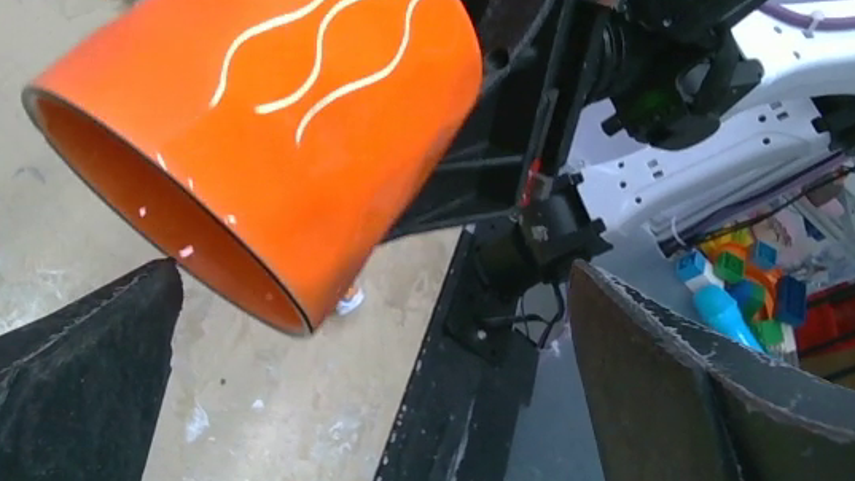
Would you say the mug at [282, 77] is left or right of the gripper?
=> left
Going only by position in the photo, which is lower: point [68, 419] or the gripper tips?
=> point [68, 419]
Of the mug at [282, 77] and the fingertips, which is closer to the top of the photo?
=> the mug at [282, 77]
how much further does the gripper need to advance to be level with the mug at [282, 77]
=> 2.4 cm
